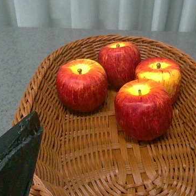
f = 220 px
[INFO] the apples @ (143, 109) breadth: 7 centimetres
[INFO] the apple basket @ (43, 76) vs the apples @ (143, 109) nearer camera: the apples
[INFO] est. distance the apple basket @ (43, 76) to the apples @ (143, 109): 14 centimetres
